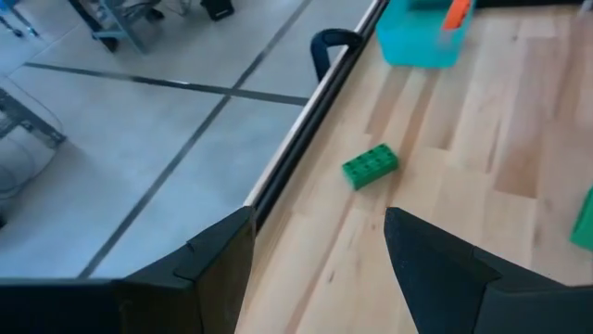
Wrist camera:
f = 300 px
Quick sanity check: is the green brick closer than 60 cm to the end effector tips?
Yep.
